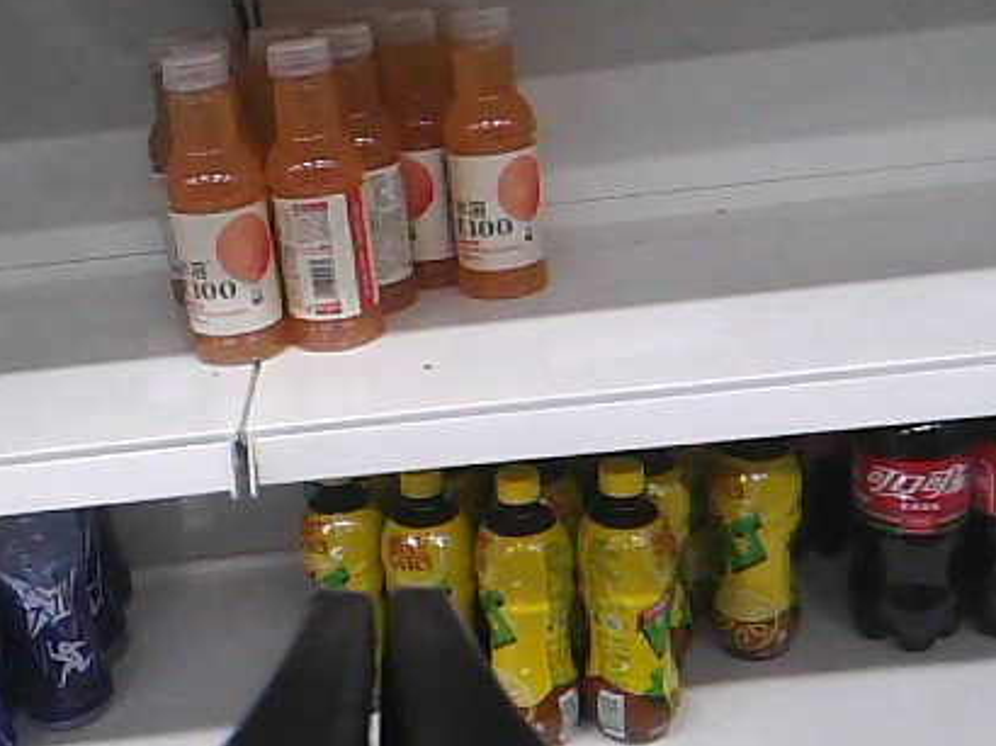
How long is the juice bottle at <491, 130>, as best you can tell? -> I'd guess 0.194 m.
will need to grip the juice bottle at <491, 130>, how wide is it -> Roughly 0.061 m.
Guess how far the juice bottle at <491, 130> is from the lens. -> The depth is 0.814 m.
